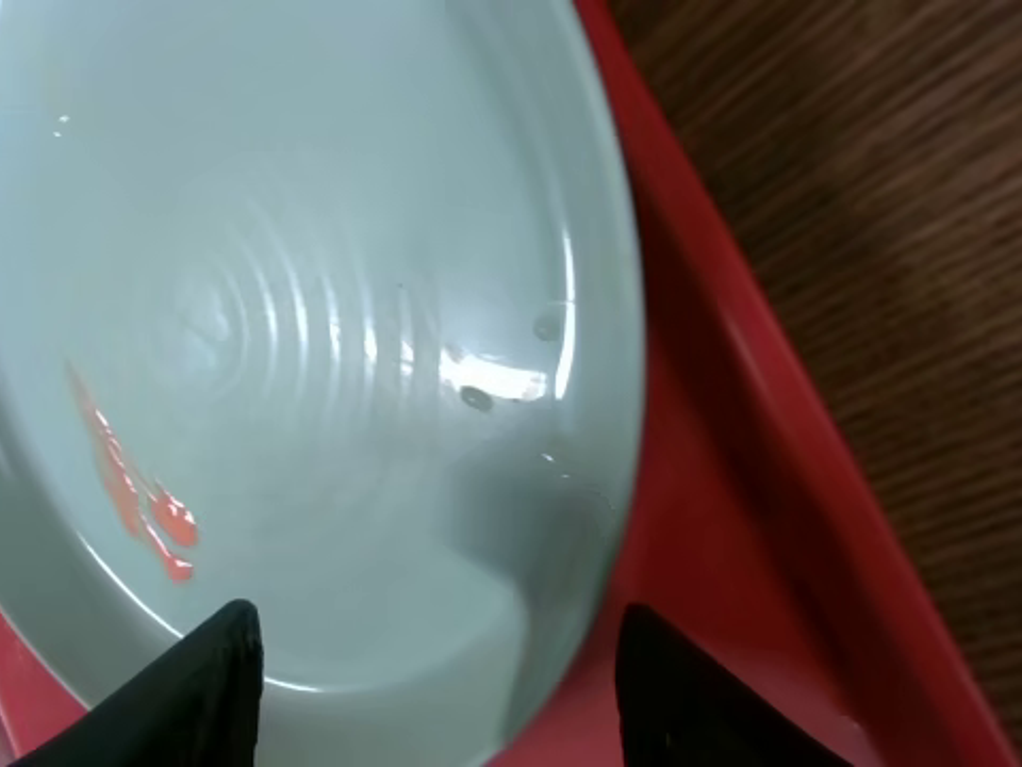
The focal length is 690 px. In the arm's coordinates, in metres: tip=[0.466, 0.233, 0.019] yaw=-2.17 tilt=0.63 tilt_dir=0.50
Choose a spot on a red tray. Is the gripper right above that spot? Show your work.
Red tray: at (765, 561)
Going straight down, the gripper lands at: (503, 583)
Offset right in the image ≈ 0.037 m
Offset up in the image ≈ 0.011 m
Image right, in the arm's axes = (cos(yaw), sin(yaw)) = (cos(-2.17), sin(-2.17)) = (-0.564, -0.826)
Image up, in the arm's axes = (-sin(yaw), cos(yaw)) = (0.826, -0.564)
Move = offset right × image right + offset up × image up = 0.037 × (-0.564, -0.826) + 0.011 × (0.826, -0.564) = (-0.012, -0.037) m
Target = tip + move = (0.466, 0.233) + (-0.012, -0.037) = (0.454, 0.196) m
Distance to move = √((-0.012)² + (-0.037)²) = 0.039 m
Lined up (within 0.02 m)? 0.039 ≥ 0.02, so no
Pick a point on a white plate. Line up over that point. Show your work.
White plate: at (258, 211)
Going straight down, the gripper lands at: (503, 583)
Offset right in the image ≈ -0.049 m
Offset up in the image ≈ 0.060 m
Image right, in the arm's axes = (cos(yaw), sin(yaw)) = (cos(-2.17), sin(-2.17)) = (-0.564, -0.826)
Image up, in the arm's axes = (-sin(yaw), cos(yaw)) = (0.826, -0.564)
Move = offset right × image right + offset up × image up = -0.049 × (-0.564, -0.826) + 0.060 × (0.826, -0.564) = (0.077, 0.007) m
Target = tip + move = (0.466, 0.233) + (0.077, 0.007) = (0.543, 0.240) m
Distance to move = √(0.077² + 0.007²) = 0.077 m
Lined up before the move (within 0.02 m)? 0.077 ≥ 0.02, so no
